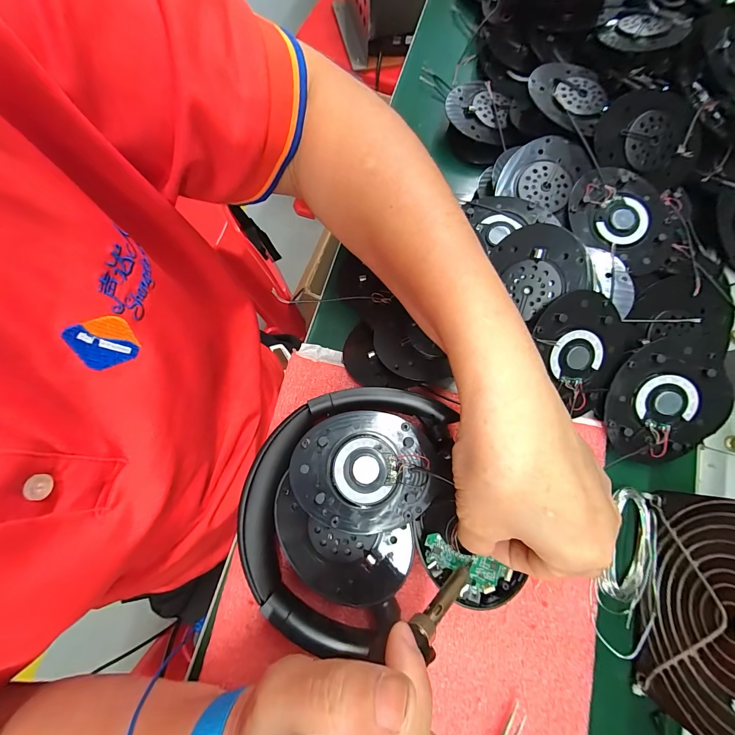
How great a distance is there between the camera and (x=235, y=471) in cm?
33.1

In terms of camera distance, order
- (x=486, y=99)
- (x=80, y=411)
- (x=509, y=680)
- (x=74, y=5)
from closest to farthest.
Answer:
(x=74, y=5), (x=80, y=411), (x=509, y=680), (x=486, y=99)

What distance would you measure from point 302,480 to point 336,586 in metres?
0.063

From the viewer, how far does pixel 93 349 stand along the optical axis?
16.7cm

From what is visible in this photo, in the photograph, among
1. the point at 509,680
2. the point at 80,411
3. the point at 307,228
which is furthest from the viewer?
the point at 307,228

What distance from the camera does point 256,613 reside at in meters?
0.219

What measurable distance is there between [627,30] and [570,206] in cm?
18.0

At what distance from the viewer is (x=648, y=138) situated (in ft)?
0.864

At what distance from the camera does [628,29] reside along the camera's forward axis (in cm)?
29.5

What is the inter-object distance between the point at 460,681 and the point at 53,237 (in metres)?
0.313

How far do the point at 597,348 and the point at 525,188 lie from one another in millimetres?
136

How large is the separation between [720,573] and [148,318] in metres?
0.332

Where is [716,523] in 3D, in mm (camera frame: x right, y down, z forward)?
(193, 86, 190)

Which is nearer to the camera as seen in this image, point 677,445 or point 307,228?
point 677,445

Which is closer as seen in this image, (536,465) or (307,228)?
(536,465)

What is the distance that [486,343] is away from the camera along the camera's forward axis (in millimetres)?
142

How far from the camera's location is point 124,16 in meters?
0.127

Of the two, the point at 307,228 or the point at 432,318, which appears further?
the point at 307,228

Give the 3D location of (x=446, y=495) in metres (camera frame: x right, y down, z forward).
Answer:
(0.052, 0.084, 0.227)

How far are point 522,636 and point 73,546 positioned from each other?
0.266 meters

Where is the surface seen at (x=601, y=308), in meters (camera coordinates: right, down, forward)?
(0.157, -0.039, 0.231)

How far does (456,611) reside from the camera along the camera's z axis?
0.217m

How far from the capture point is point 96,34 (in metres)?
0.126
